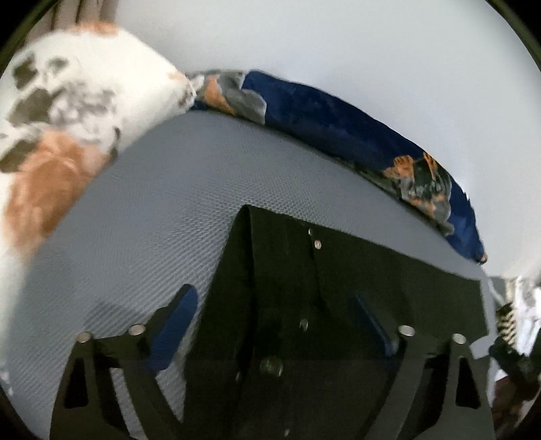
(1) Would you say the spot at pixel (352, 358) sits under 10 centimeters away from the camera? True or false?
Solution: false
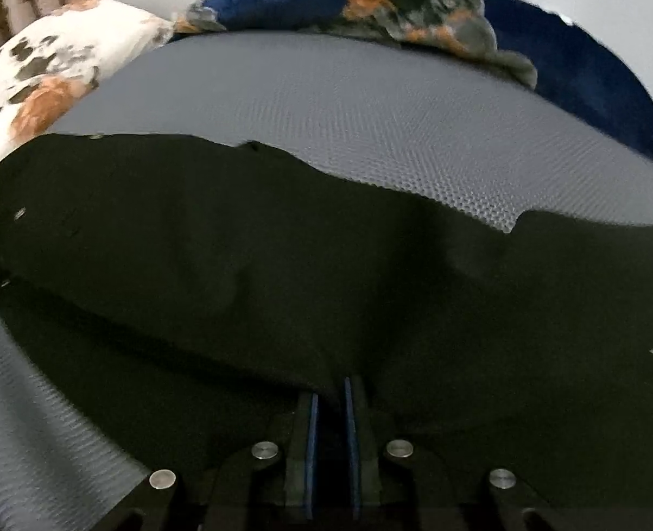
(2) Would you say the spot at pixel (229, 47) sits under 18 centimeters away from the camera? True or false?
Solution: false
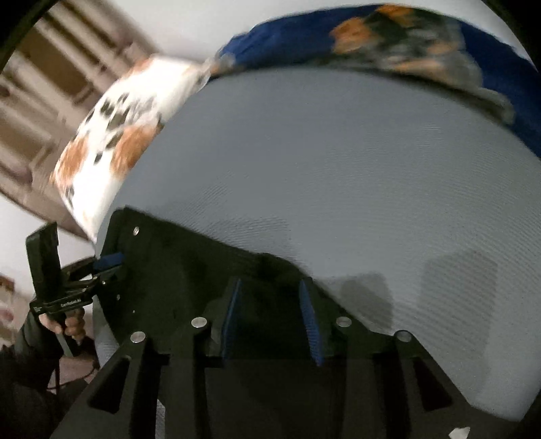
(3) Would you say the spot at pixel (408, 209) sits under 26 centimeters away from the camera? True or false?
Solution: true
